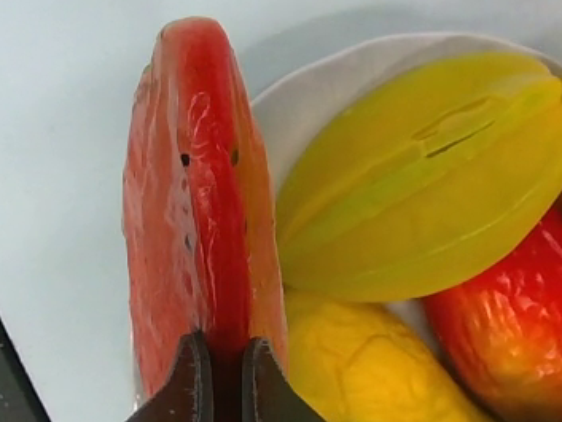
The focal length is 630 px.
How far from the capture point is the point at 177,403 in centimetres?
9.7

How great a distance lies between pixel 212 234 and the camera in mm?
119

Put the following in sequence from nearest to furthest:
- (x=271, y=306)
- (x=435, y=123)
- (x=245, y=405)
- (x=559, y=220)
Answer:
1. (x=245, y=405)
2. (x=271, y=306)
3. (x=435, y=123)
4. (x=559, y=220)

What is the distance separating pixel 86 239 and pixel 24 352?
0.155ft

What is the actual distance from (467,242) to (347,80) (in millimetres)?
62

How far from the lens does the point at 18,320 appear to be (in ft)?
0.70

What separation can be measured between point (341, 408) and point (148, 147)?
10.2cm

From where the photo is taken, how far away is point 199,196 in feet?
0.39

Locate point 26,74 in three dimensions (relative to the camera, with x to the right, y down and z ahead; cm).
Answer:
(-8.7, -4.6, 21.1)

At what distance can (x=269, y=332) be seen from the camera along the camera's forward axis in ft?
0.46

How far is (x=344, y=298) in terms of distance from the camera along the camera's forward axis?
18.5cm

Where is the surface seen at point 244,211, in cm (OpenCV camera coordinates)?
(-0.7, 0.0, 12.3)

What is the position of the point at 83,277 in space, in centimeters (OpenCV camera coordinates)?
(-7.2, 2.4, 22.0)

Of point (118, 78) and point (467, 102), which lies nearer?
point (467, 102)

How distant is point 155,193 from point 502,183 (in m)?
0.10

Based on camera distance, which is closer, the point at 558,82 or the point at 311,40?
the point at 558,82

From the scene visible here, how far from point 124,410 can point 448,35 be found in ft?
0.57

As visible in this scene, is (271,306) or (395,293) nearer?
(271,306)

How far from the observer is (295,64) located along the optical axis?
0.774 ft

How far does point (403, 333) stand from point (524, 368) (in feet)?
0.13

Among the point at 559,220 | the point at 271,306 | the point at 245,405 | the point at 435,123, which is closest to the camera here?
the point at 245,405

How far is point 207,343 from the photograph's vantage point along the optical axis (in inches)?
4.89

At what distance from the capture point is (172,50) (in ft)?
0.41
